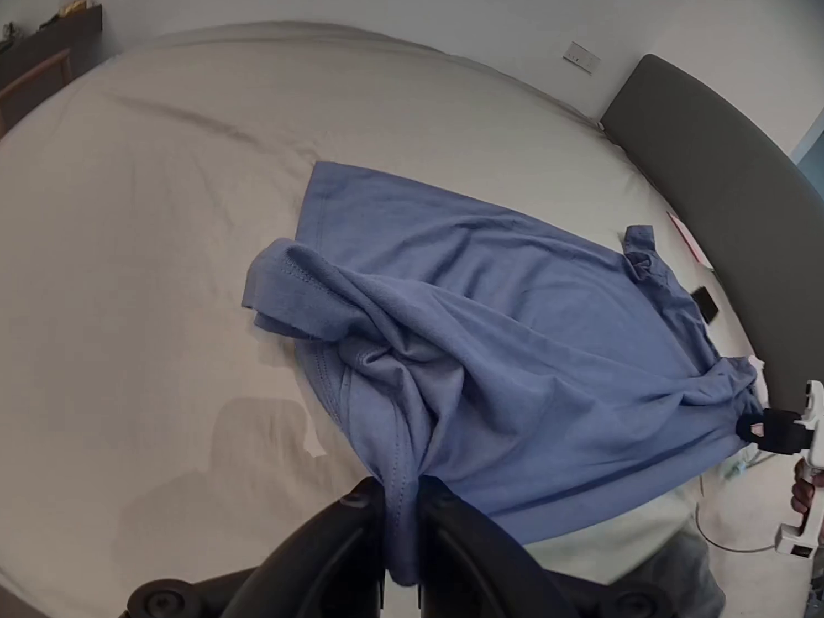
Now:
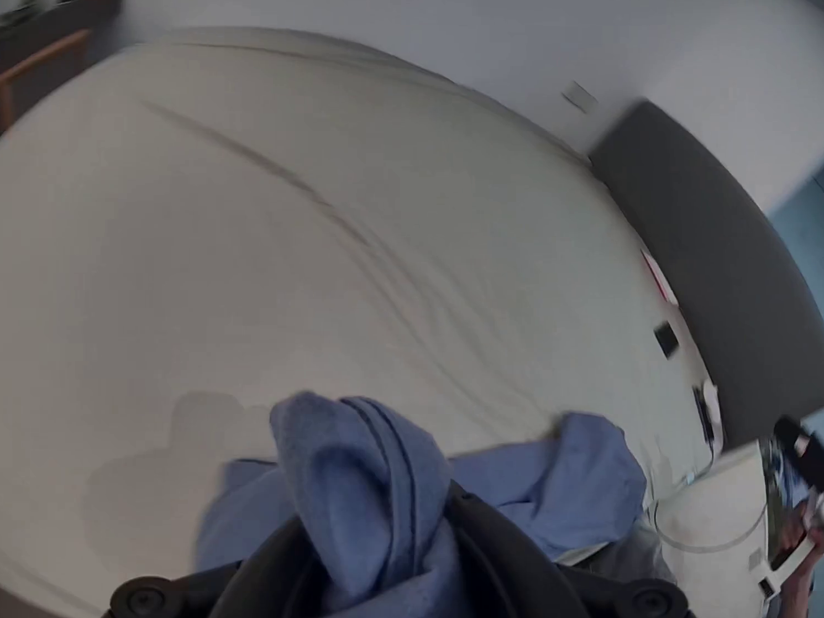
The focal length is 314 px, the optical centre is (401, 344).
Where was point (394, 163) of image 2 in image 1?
[372, 112]
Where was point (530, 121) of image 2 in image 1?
[533, 89]
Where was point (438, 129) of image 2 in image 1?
[427, 87]
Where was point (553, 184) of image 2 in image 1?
[563, 140]
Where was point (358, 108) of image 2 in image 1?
[336, 72]
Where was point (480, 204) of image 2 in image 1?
[477, 148]
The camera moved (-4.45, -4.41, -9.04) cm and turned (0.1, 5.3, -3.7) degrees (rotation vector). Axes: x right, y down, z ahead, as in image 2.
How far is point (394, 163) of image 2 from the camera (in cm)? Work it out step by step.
Same point in image 1: (372, 112)
Lens distortion: too large to triangulate
Estimated depth ~ 47.0 cm
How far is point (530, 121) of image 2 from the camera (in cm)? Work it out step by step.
Same point in image 1: (533, 89)
Lens distortion: too large to triangulate
Estimated depth ~ 114.3 cm
